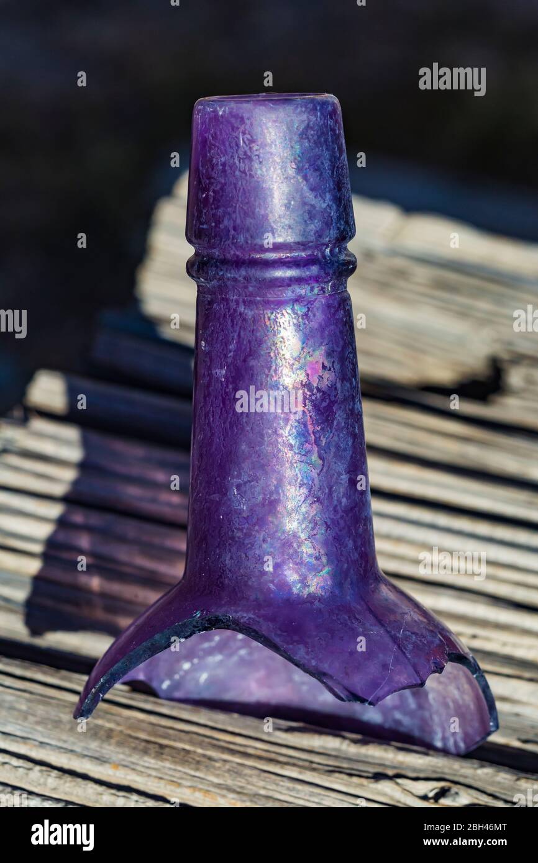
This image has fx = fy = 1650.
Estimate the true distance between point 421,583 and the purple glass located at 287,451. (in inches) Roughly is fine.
3 in
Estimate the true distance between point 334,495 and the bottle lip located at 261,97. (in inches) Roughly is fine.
3 in
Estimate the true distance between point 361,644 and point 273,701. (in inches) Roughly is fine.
2 in
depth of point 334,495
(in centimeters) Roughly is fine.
31 cm
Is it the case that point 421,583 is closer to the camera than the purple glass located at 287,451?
no
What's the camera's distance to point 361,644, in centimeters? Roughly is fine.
30 cm
